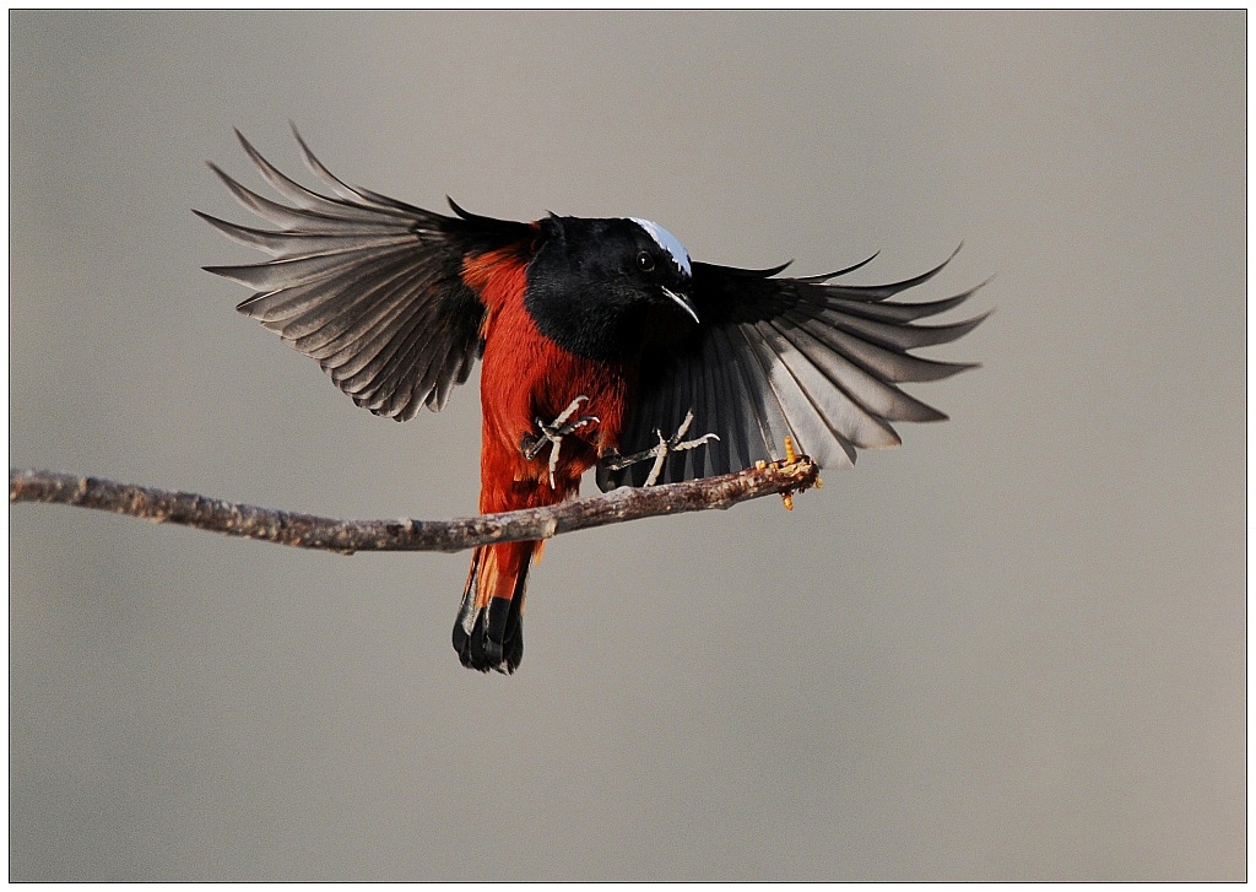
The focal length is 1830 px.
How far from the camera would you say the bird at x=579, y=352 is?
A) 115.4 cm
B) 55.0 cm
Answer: B
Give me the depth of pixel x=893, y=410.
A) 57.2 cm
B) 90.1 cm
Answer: A
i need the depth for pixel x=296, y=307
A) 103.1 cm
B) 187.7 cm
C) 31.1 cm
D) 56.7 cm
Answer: D
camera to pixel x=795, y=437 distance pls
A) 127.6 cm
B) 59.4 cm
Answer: B
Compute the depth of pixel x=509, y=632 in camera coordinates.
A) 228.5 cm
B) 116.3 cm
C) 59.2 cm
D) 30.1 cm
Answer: C
